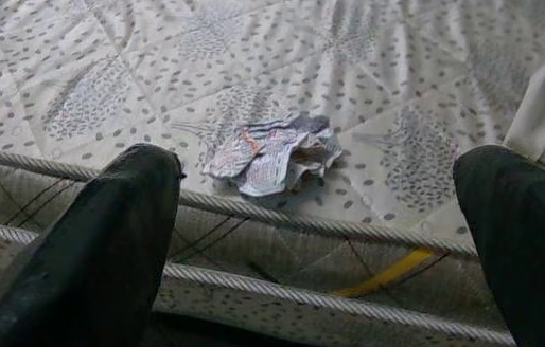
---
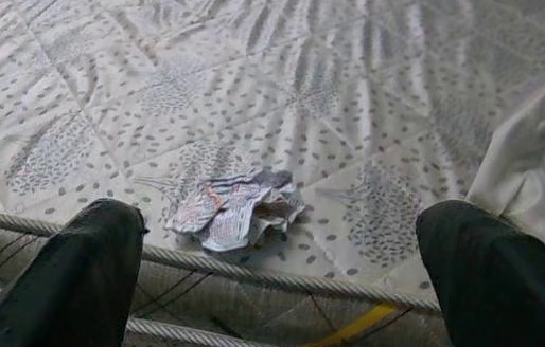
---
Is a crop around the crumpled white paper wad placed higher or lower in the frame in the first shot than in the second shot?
higher

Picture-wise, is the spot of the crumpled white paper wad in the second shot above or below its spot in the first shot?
below

